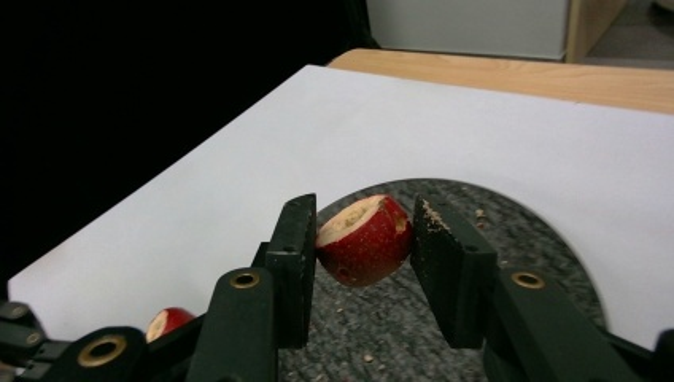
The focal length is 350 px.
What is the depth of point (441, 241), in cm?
8.2
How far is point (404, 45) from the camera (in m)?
1.804
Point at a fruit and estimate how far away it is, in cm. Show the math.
Location: (363, 239)
Endpoints: (326, 268), (406, 215)
Size in pixels = sqrt((406 - 326)**2 + (268 - 215)**2) = 96 px
True size ~ 2.7 cm
Depth = focal length * true size / size in pixels = 350 * 2.7 / 96 = 9.8 cm
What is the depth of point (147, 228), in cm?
41.1
